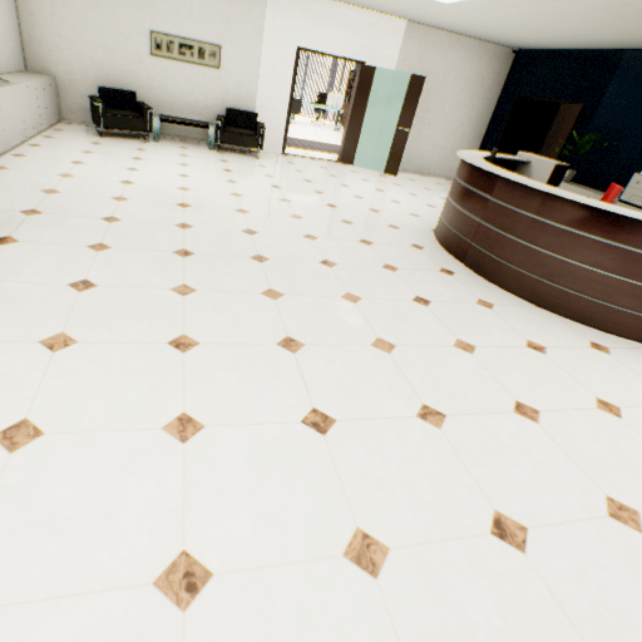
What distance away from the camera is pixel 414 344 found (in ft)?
10.8

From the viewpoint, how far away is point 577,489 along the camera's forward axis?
2308mm

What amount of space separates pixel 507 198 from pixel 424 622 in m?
4.27

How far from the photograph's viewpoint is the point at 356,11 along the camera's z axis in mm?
8419

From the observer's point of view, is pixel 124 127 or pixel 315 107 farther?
pixel 315 107

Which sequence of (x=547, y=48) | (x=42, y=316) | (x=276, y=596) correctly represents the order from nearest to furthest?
(x=276, y=596) → (x=42, y=316) → (x=547, y=48)

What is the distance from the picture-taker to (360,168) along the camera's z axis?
9848mm

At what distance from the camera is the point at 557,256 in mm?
4271

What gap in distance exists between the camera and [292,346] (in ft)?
9.48

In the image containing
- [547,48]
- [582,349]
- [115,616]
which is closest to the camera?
[115,616]

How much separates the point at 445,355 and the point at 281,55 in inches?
315

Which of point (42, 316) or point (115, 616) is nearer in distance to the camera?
point (115, 616)

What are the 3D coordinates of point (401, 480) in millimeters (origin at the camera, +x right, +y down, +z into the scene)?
(406, 822, 2081)

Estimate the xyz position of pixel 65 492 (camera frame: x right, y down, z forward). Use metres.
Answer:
(-1.09, 0.73, 1.62)

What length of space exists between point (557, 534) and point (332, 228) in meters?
4.21

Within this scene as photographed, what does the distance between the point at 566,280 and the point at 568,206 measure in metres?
0.73

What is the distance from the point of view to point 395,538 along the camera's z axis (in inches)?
70.8

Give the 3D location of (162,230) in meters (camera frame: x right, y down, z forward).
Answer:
(-1.72, -0.97, 4.21)

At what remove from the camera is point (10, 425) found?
182 cm

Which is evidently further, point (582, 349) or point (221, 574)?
point (582, 349)

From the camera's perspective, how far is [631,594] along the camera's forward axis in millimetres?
1839

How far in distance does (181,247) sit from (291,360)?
196 cm

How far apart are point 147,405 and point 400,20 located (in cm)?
987
